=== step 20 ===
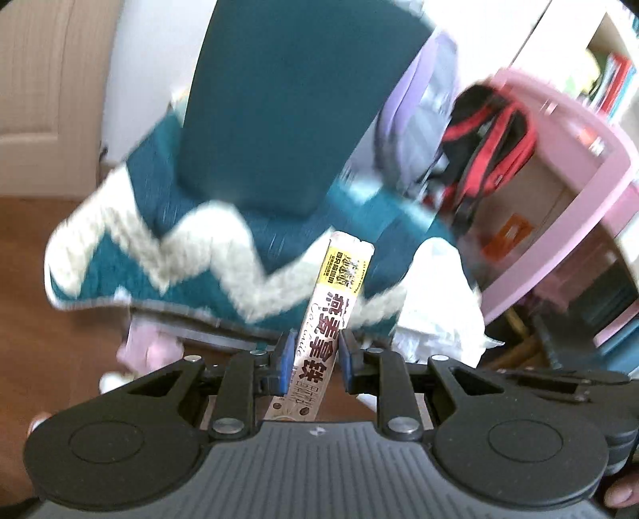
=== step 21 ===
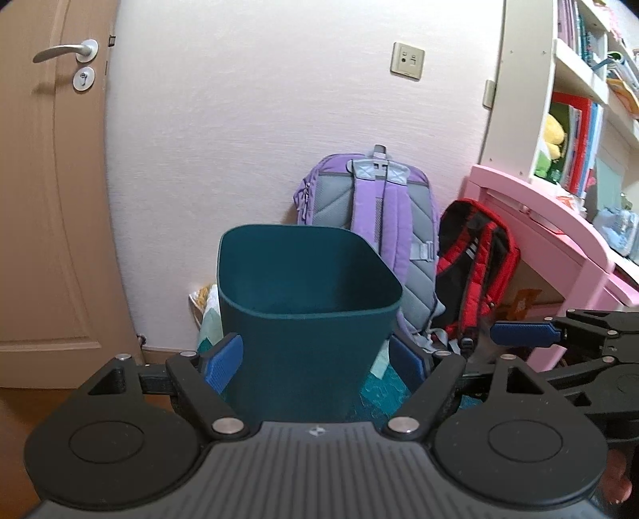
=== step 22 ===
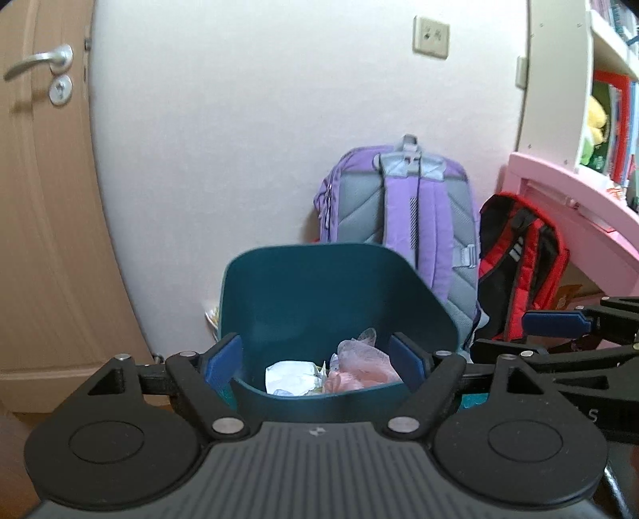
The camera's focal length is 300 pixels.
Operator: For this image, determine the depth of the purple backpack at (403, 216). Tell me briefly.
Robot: Roughly 20.0 in from the viewpoint.
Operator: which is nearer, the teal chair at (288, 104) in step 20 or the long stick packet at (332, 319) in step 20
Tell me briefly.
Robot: Looks like the long stick packet.
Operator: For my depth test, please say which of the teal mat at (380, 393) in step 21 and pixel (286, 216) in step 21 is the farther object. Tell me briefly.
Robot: Pixel (286, 216) in step 21, it's more distant.
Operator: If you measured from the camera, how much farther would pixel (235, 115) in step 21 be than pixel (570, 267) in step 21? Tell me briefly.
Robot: About 6.4 in.
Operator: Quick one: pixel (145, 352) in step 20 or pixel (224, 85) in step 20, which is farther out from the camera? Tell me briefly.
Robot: Pixel (145, 352) in step 20 is the farther one.
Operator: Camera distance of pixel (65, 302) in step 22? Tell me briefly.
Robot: Somewhere near 20.5 in.
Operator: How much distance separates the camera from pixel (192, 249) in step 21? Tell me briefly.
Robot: Somewhere near 29.3 in.
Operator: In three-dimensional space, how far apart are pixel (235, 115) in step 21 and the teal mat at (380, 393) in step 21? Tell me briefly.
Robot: About 26.2 in apart.
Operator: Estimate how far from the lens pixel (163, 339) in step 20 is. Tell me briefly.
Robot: Depth: 19.2 in.
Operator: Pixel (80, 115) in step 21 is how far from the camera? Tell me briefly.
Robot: It's roughly 16.3 in from the lens.
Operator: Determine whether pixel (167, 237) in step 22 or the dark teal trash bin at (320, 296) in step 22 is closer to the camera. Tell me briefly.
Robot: The dark teal trash bin at (320, 296) in step 22 is the nearer one.
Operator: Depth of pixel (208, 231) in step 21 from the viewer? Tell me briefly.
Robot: That's 28.7 in.
